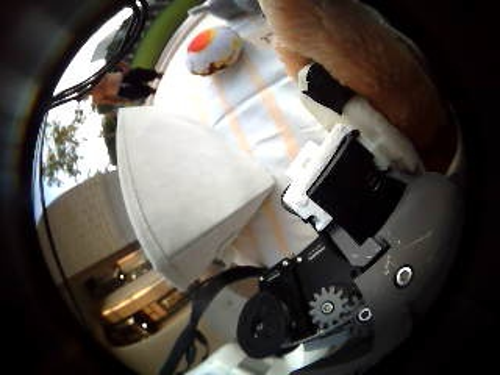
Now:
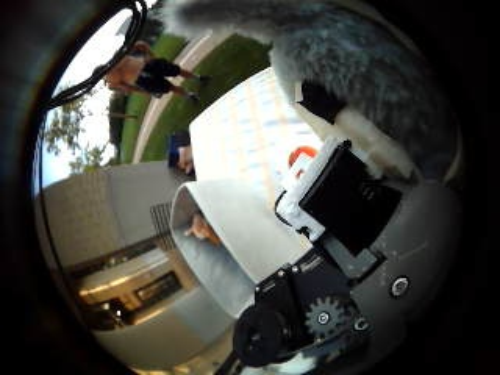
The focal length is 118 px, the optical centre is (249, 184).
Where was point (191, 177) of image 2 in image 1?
hidden
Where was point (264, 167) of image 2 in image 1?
[193, 84]
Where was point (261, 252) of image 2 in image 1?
[156, 130]
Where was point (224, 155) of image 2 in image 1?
[171, 100]
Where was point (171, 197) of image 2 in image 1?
hidden
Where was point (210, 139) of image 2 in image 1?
[164, 97]
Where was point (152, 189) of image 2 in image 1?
hidden
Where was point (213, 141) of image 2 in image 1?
[165, 96]
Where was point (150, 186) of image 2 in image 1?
hidden
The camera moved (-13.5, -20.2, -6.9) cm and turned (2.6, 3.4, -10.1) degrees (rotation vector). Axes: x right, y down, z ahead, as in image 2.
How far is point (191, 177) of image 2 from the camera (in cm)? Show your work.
Match in image 1: hidden, so can't triangulate
Estimated depth: about 150.5 cm
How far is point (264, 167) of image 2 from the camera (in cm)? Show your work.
Match in image 1: (193, 84)
Lens distortion: too large to triangulate
Estimated depth: about 27.6 cm
